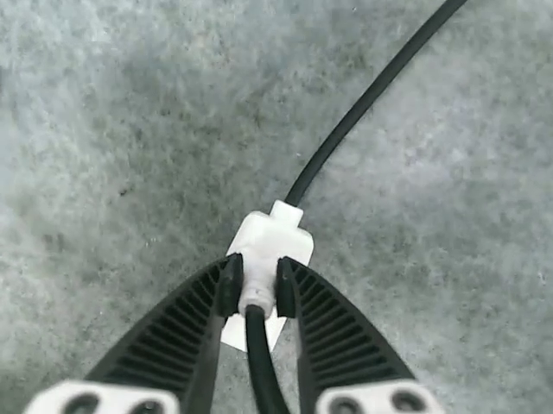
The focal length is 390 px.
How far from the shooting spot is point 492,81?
13.2cm

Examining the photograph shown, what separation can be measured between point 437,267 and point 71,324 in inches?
5.62

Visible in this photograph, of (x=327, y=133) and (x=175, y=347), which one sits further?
(x=327, y=133)

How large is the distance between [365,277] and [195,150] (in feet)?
0.255

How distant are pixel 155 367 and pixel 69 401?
0.053ft

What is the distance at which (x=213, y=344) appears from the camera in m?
0.097

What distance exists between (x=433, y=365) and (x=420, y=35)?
0.121 meters

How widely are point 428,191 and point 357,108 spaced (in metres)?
0.039

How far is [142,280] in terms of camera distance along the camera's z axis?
5.87 inches

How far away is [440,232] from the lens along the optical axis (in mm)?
142

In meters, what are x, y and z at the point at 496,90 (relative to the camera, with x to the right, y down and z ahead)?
(0.071, -0.040, 0.132)

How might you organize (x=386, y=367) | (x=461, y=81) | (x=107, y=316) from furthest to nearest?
(x=107, y=316), (x=461, y=81), (x=386, y=367)

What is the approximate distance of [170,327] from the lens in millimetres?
93

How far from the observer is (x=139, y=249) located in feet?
0.482

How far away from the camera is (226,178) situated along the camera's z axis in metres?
0.141

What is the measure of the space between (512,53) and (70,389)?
15.4 centimetres

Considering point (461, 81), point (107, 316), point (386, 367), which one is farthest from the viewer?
point (107, 316)

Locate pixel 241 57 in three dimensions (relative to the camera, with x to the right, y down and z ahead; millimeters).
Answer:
(-15, -51, 133)

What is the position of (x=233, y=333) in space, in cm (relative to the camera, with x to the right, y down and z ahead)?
(-1.7, 4.3, 13.2)

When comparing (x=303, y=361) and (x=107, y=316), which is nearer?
(x=303, y=361)

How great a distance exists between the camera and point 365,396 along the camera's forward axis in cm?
7.4

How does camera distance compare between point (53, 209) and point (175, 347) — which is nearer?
point (175, 347)

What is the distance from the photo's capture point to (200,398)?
0.083 meters
